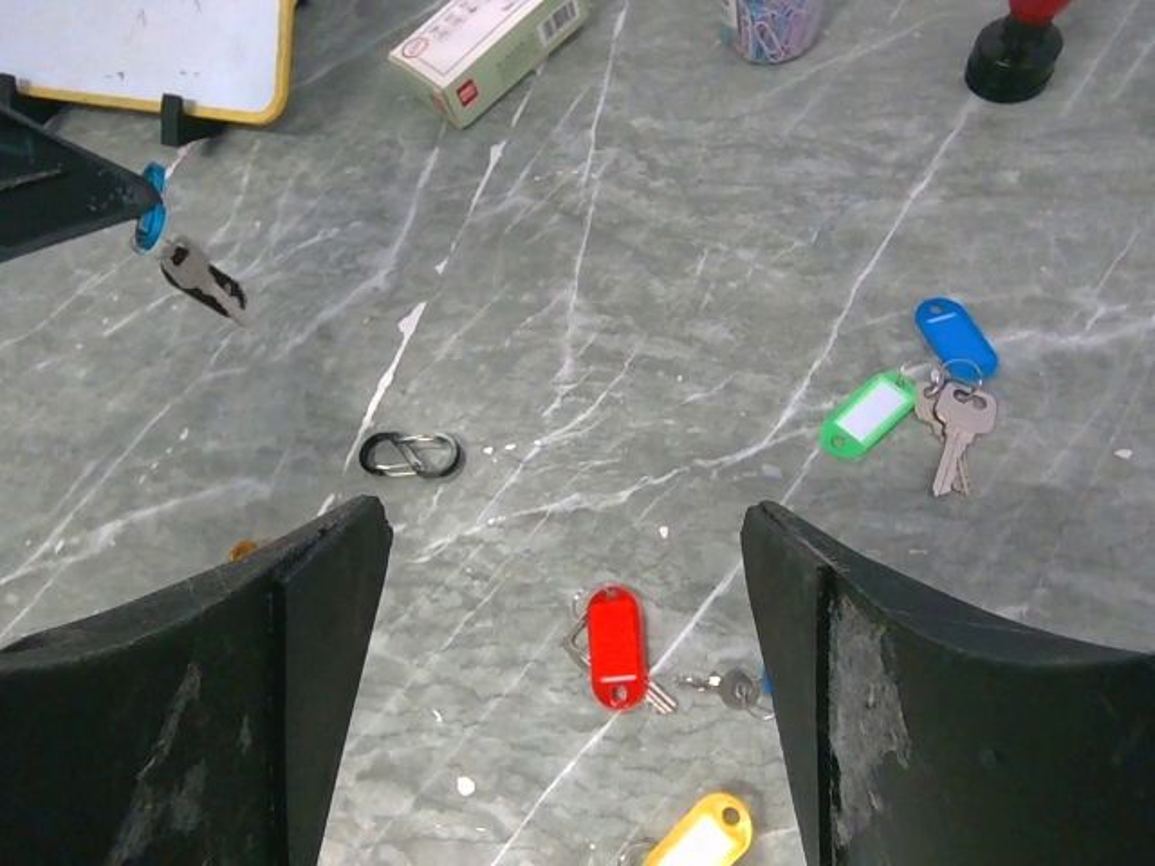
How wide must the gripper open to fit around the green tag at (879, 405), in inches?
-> 0.8 inches.
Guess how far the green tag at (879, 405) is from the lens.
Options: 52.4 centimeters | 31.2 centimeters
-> 31.2 centimeters
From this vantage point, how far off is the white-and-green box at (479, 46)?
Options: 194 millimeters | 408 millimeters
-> 408 millimeters
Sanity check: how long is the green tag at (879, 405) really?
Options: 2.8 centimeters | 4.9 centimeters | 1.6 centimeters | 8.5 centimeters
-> 4.9 centimeters
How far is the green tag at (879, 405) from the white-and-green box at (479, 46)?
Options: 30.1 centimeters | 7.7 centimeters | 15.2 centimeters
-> 30.1 centimeters
